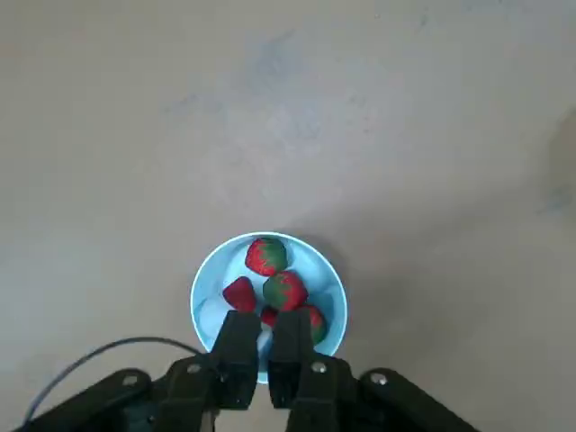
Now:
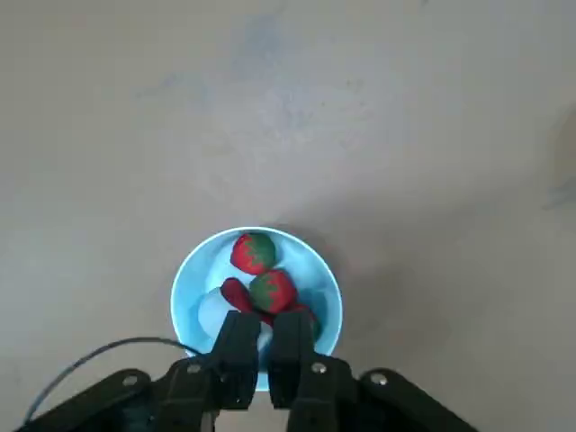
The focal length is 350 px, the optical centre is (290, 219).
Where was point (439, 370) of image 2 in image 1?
[442, 368]
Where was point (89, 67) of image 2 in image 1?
[115, 87]
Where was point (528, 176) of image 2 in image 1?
[524, 184]
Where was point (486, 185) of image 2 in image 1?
[483, 193]
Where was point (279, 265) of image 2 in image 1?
[290, 267]
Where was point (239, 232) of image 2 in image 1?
[253, 237]
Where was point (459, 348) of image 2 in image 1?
[460, 347]
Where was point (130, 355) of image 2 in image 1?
[151, 353]
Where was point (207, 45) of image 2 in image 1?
[223, 66]
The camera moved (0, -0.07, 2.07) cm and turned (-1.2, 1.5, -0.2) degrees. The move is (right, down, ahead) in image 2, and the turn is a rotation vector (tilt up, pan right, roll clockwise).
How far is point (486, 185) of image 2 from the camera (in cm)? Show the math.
In image 1: (483, 193)
Lens distortion: small
Without the rotation = (483, 193) rotated by (1.2, -1.5, 0.2) degrees = (472, 187)
Disparity in x = 472 − 486 = -14 px
Pixels from centre = 472 − 290 = 182 px
Depth = (focal length × move right − pixels from centre × move ahead) / disparity = (350 × 0 − 182 × 2.07) / (-14) = (0 − 376.74) / (-14) = -376.74 / (-14) = 26.9 cm
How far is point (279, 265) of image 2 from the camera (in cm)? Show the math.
In image 1: (290, 267)
Lens distortion: small
Without the rotation = (290, 267) rotated by (1.2, -1.5, 0.2) degrees = (281, 260)
Disparity in y = 260 − 265 = -5 px, too small to triangulate
Depth by eye ≈ 27.0 cm
